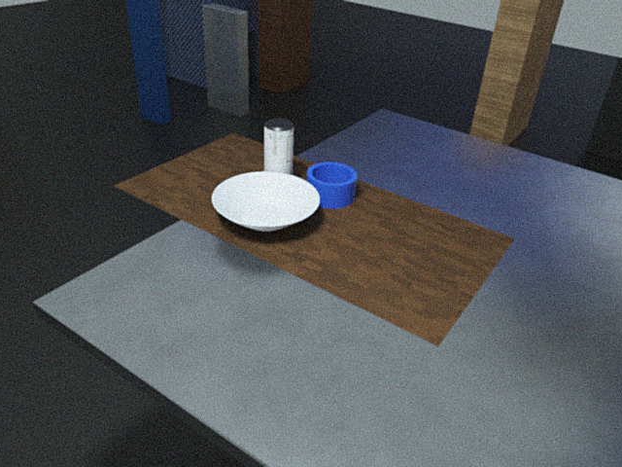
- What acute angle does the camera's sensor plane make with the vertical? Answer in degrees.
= 34
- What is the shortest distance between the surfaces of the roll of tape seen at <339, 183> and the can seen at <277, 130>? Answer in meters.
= 0.03
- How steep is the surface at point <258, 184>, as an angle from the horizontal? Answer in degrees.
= 41
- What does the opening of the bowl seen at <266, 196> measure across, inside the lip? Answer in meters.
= 0.18
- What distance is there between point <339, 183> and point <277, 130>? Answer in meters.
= 0.14
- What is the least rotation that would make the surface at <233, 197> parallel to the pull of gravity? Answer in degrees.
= 51
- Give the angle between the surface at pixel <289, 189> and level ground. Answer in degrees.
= 40
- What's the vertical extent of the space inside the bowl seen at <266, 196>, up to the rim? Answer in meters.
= 0.04
